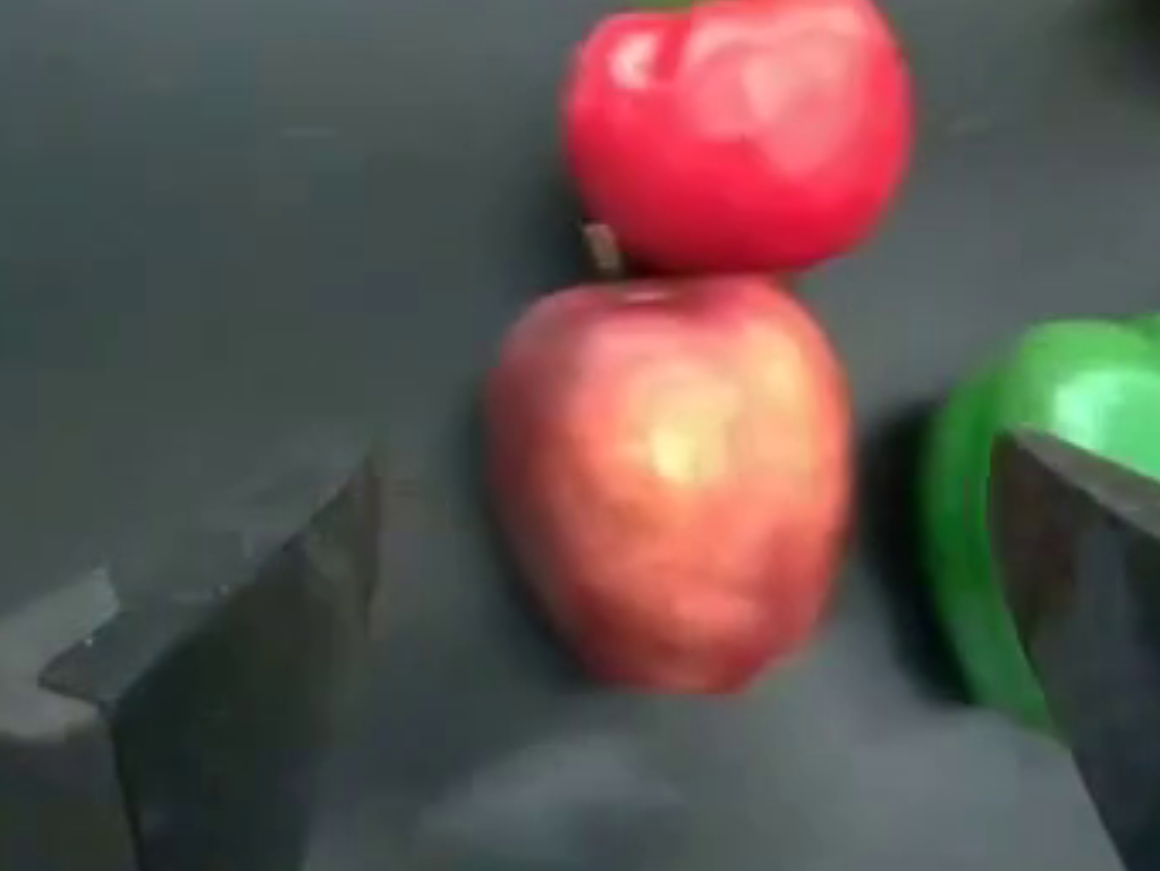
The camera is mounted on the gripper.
At a 0.1 m opening, is the red apple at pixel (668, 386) too wide for the gripper fingers? True or false? Answer: False
Considering only the image's vertical axis, to reach the red fruit at pixel (736, 90), which way does the red apple need to move? Answer: Up
